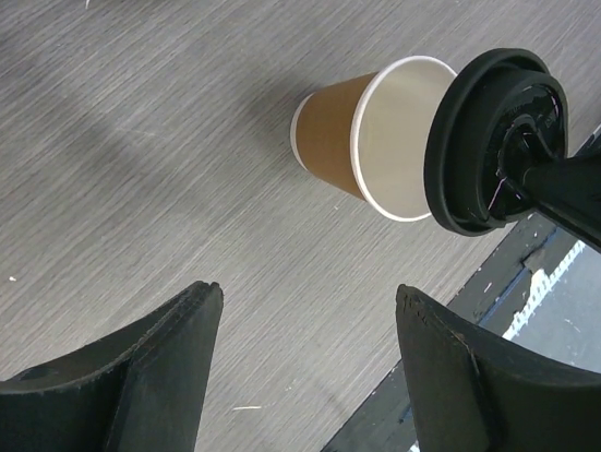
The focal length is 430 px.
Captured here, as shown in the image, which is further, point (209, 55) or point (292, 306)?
point (292, 306)

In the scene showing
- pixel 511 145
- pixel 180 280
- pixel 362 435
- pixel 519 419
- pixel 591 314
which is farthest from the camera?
pixel 591 314

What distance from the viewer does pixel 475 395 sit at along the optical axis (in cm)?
7.6

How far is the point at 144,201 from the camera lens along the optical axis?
25.8 cm

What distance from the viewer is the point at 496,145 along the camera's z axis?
0.18m

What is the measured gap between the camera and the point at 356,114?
0.21 meters

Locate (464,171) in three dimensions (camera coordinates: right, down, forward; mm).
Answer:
(70, -23, 180)

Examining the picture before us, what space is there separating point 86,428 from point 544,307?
57.0cm

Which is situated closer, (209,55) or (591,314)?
(209,55)

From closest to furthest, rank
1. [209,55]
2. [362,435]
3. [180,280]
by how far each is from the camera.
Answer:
[209,55] < [180,280] < [362,435]

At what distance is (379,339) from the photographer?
0.39 metres

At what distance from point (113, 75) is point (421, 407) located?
8.78 inches

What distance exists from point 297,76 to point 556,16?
0.29m

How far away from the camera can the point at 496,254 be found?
44.6 centimetres

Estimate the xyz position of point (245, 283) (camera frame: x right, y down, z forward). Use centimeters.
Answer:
(-3.8, 4.1, 30.4)

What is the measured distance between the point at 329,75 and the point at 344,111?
0.294 feet

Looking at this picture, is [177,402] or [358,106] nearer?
[177,402]

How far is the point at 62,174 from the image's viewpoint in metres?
0.23

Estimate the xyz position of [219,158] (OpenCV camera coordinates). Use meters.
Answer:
(-0.051, -0.042, 0.275)

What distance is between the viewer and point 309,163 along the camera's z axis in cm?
27.8

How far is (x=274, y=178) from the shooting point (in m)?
0.30

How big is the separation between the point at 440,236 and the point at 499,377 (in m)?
0.34

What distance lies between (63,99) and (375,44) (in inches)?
8.21
